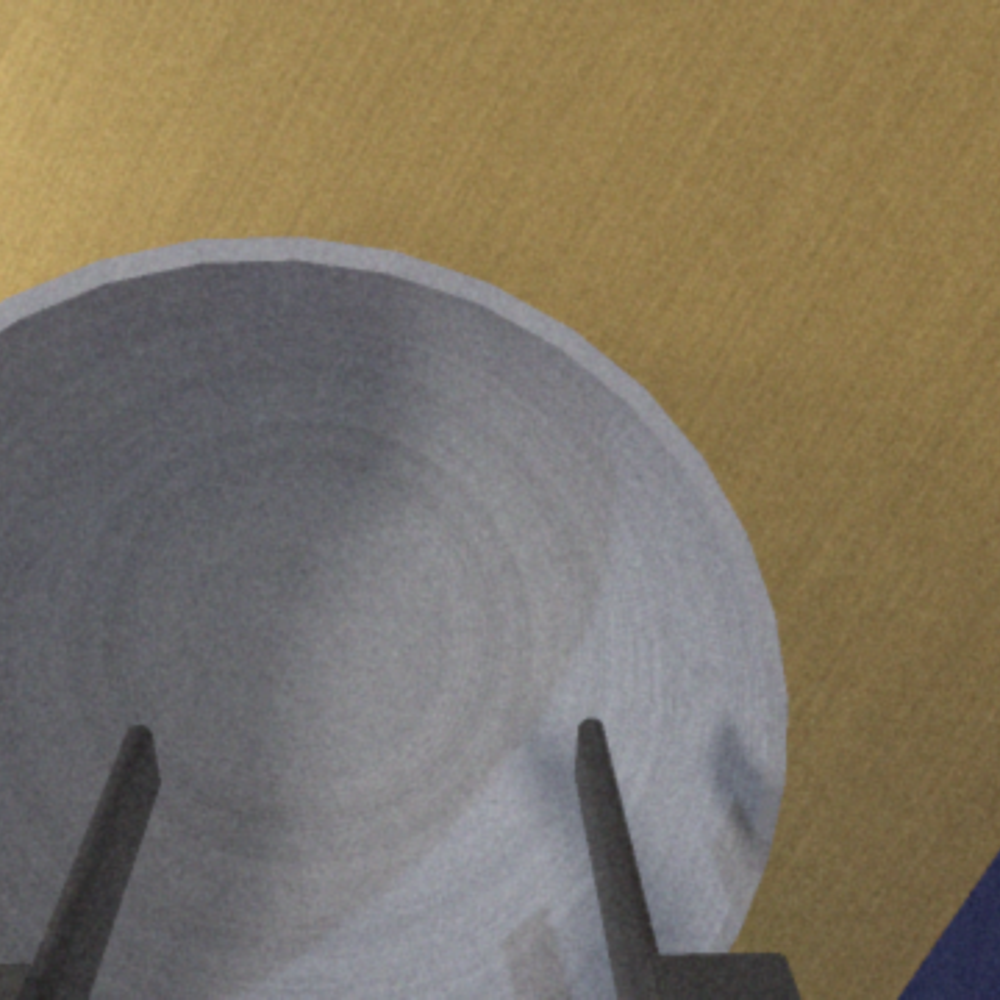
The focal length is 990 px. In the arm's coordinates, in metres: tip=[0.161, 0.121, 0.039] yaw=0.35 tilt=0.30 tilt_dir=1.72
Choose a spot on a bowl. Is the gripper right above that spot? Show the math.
Bowl: at (287, 631)
Where the gripper would land: (366, 626)
Error right in the image ≈ -0.016 m
Error up in the image ≈ -0.001 m
Image right, in the arm's axes = (cos(yaw), sin(yaw)) = (cos(0.35), sin(0.35)) = (0.939, 0.343)
Image up, in the arm's axes = (-sin(yaw), cos(yaw)) = (-0.343, 0.939)
Move = error right × image right + error up × image up = -0.016 × (0.939, 0.343) + (-0.001) × (-0.343, 0.939) = (-0.015, -0.006) m
New position = tip + move = (0.161, 0.121) + (-0.015, -0.006) = (0.146, 0.115) m
Length of the move = √((-0.015)² + (-0.006)²) = 0.016 m
Lined up (within 0.02 m)? 0.016 < 0.02, so yes
